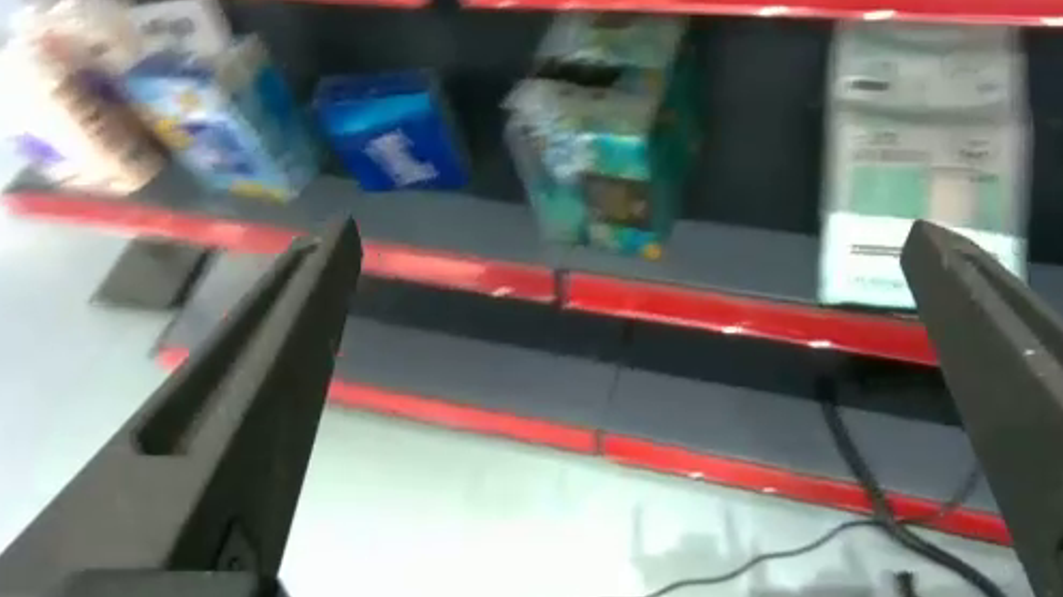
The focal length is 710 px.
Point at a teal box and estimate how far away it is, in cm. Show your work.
Location: (220, 108)
Edge pixels: (186, 57), (280, 198)
Size in pixels = sqrt((280 - 186)^2 + (198 - 57)^2) = 169 px
Actual size ≈ 19.2 cm
Depth = focal length * actual size / size in pixels = 710 * 19.2 / 169 = 80.7 cm
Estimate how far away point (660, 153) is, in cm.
67.8
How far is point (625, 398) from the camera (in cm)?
105.7
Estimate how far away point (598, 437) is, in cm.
104.4
